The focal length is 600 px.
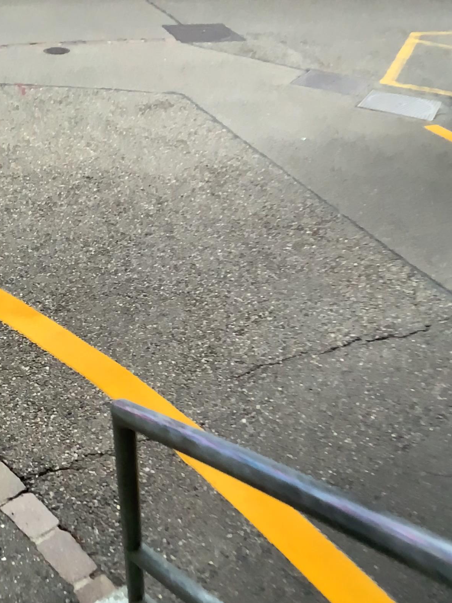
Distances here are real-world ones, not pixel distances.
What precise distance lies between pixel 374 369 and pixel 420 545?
211 cm

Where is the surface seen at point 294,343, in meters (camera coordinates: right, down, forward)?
(0.32, 0.19, 2.79)

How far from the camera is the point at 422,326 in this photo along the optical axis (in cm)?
291

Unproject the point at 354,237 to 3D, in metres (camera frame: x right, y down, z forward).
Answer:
(0.76, -0.38, 3.60)

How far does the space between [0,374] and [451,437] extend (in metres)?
1.86

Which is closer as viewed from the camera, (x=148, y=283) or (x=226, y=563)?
(x=226, y=563)

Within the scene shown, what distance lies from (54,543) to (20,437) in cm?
49

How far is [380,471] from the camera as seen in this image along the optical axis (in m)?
2.23

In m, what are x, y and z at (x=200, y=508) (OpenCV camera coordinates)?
(-0.09, 0.71, 2.08)

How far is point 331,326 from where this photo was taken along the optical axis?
290cm

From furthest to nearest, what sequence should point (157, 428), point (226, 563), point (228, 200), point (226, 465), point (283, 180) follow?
point (283, 180) → point (228, 200) → point (226, 563) → point (157, 428) → point (226, 465)

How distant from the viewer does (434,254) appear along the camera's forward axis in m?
3.47

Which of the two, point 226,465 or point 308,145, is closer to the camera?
point 226,465

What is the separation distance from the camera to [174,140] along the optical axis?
183 inches

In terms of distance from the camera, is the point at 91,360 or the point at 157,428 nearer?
the point at 157,428

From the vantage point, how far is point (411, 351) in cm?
275

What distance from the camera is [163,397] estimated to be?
247 centimetres

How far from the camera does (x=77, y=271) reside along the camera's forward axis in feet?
10.5

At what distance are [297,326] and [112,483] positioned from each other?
46.6 inches

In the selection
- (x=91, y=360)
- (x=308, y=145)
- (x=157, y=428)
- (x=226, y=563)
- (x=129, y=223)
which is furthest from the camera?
(x=308, y=145)

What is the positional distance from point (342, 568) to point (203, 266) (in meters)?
1.77

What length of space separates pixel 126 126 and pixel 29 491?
3459mm

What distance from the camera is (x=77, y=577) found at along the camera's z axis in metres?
1.84
